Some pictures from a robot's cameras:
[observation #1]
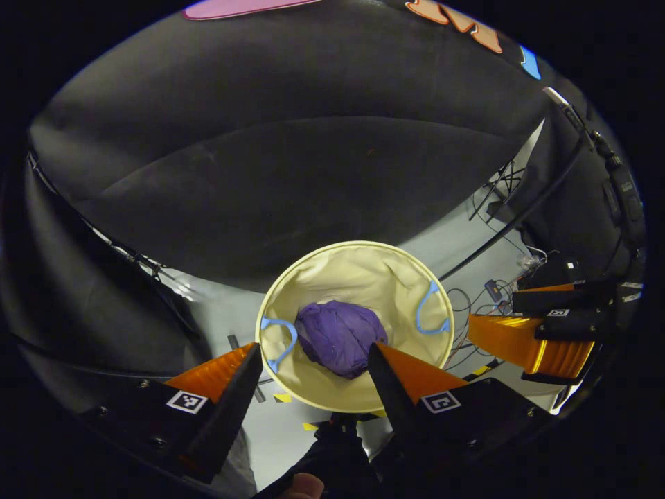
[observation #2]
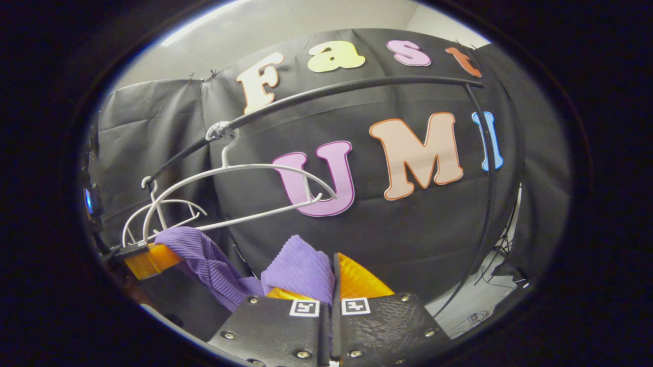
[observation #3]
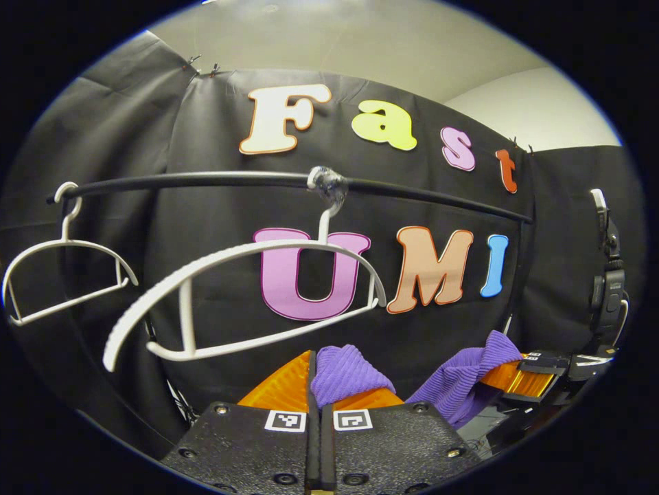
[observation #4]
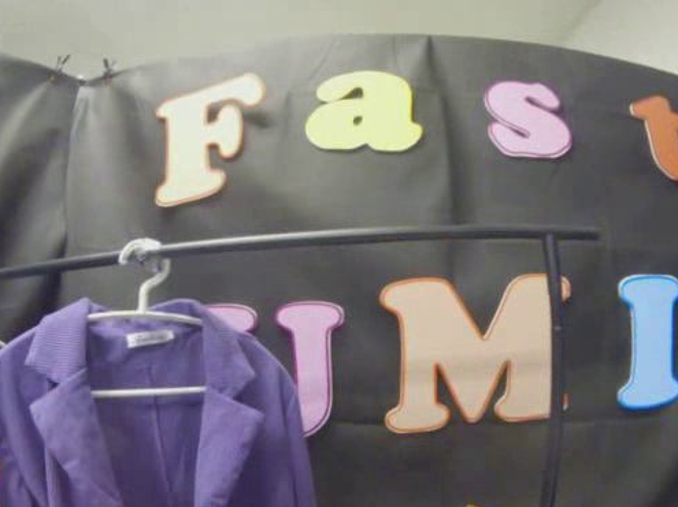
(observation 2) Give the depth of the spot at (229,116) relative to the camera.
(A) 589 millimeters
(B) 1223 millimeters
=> A
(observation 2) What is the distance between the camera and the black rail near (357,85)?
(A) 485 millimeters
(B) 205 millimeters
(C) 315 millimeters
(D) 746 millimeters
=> B
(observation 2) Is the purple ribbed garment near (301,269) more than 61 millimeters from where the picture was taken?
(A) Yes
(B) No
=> A
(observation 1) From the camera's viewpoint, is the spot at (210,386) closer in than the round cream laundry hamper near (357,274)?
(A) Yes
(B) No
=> A
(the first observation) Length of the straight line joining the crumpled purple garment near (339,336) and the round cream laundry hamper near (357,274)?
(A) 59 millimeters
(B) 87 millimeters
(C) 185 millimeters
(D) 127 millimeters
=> C
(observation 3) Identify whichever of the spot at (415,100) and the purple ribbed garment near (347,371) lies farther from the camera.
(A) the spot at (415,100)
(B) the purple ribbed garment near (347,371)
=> A
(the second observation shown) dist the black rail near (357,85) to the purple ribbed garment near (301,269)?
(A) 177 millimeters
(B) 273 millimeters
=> B
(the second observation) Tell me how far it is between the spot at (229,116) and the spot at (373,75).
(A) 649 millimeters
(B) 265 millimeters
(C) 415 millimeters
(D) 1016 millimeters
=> A
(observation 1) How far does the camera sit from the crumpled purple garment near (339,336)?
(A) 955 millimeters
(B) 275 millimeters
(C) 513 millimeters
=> C
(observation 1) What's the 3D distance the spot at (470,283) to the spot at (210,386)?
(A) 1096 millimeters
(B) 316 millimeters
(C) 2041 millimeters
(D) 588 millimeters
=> A
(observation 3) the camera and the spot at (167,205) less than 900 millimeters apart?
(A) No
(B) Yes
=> B
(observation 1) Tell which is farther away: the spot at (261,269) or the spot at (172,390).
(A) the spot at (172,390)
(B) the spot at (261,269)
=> B
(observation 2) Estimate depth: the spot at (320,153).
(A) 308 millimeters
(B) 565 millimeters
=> B
